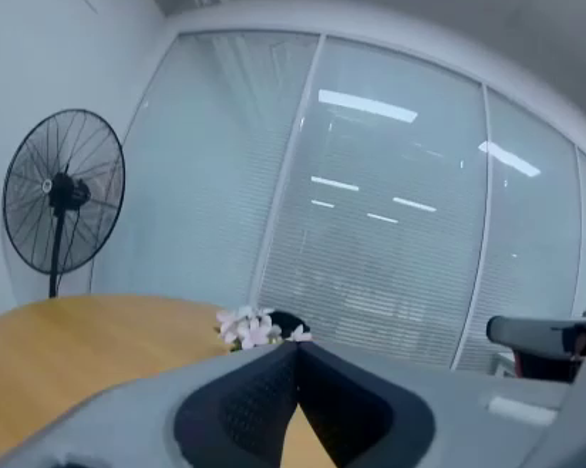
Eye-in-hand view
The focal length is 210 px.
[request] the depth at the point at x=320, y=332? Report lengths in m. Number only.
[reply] 0.970
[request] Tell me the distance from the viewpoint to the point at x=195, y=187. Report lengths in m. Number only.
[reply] 1.076
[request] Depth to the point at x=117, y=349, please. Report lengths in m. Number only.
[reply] 0.374
